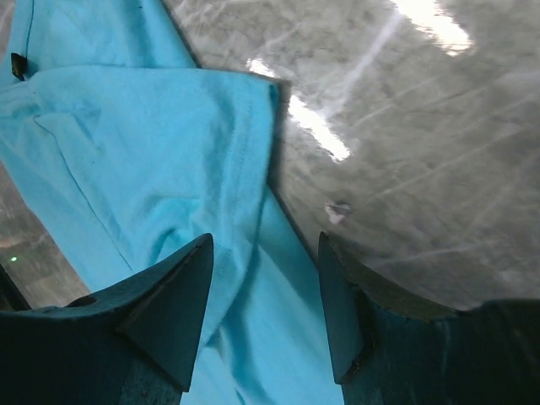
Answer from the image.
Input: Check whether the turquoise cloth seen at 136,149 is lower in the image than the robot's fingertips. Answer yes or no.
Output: No.
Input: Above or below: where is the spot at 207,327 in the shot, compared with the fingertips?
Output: Below.
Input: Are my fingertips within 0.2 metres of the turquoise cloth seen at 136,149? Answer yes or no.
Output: Yes.
